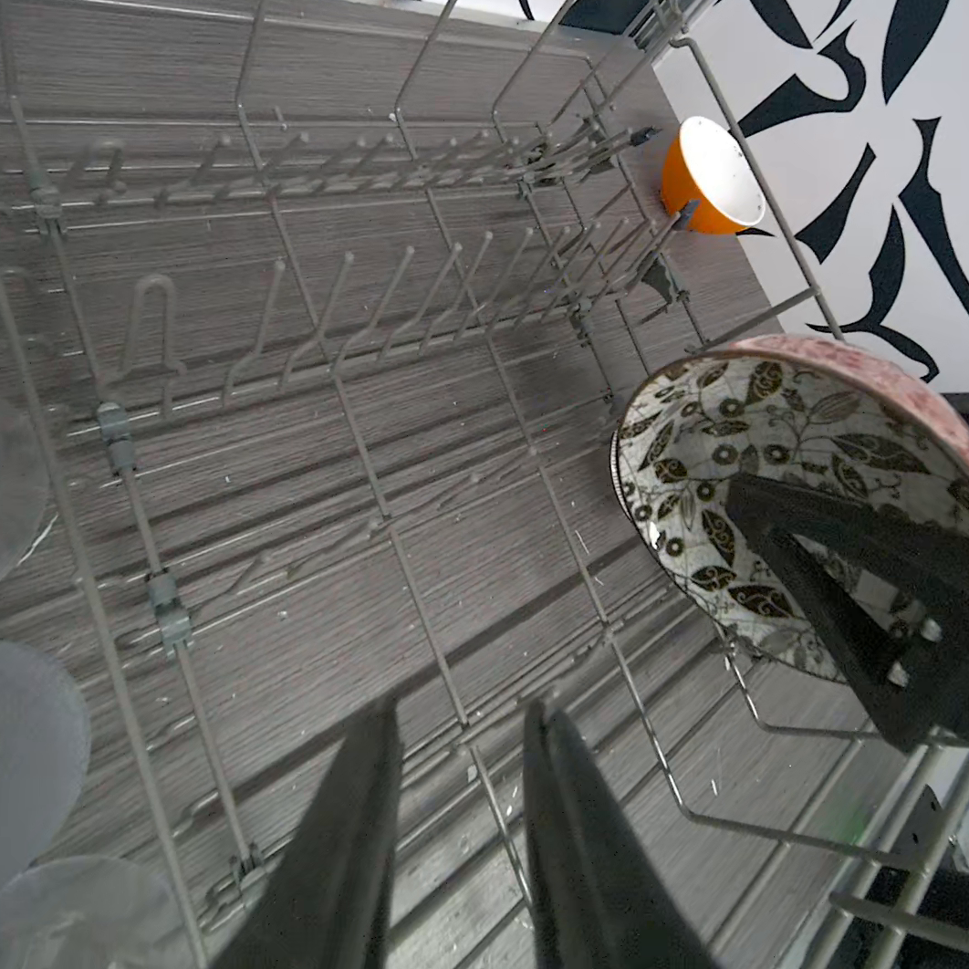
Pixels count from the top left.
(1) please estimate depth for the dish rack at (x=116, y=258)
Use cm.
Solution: 32.7 cm
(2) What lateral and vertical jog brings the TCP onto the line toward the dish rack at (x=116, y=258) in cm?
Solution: 18.0 cm left and 0.5 cm up
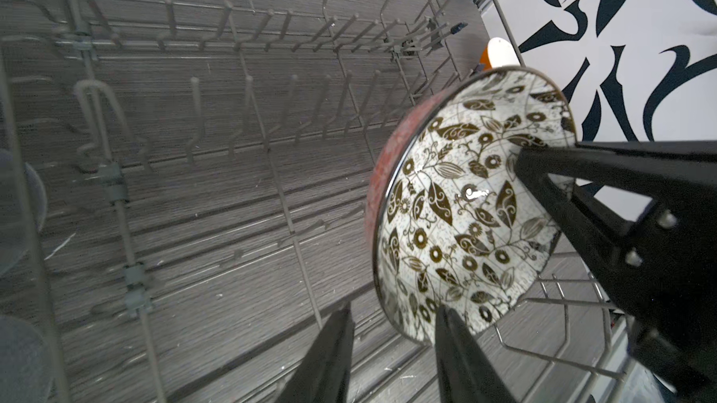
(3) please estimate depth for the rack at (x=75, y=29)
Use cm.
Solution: 23.7 cm
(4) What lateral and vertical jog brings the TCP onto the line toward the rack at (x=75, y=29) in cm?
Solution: 27.9 cm left and 8.8 cm up
